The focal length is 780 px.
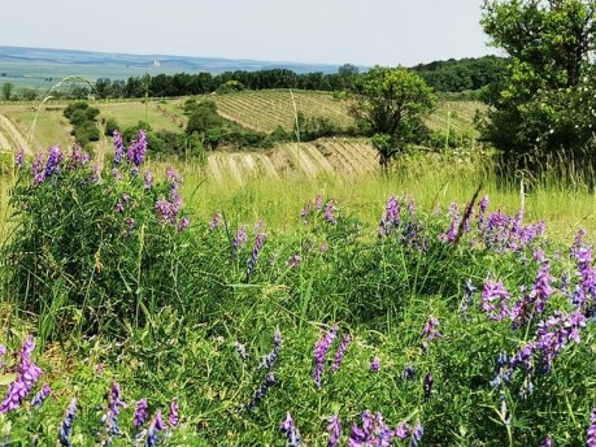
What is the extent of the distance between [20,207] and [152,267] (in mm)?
824

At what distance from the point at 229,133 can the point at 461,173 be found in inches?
1748

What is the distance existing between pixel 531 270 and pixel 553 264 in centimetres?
10

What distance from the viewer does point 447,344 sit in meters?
2.57

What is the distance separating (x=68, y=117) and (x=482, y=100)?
29432 millimetres

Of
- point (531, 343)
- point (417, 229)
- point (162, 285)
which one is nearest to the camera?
point (531, 343)

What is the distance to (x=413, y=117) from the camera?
63212 mm

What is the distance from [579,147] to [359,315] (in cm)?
1266

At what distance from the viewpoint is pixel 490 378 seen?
236cm

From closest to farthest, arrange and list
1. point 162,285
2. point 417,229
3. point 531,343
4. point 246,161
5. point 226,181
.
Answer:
point 531,343 → point 162,285 → point 417,229 → point 226,181 → point 246,161

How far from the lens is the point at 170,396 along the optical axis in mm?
2611

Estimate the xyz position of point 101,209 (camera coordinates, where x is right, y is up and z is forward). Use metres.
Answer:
(-0.94, 0.07, 3.68)

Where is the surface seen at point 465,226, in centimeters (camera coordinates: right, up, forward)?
(93, -2, 442)

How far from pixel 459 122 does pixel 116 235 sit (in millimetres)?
43169

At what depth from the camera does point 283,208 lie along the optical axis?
7.15 metres

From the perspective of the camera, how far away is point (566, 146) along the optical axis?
16794mm

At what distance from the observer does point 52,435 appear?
2.00 m

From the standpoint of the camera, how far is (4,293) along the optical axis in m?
3.79

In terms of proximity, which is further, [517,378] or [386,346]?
[386,346]

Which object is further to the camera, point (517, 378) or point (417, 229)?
point (417, 229)

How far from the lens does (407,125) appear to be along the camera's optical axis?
62818 mm

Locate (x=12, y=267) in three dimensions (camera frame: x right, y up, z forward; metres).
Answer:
(-1.43, -0.22, 3.80)
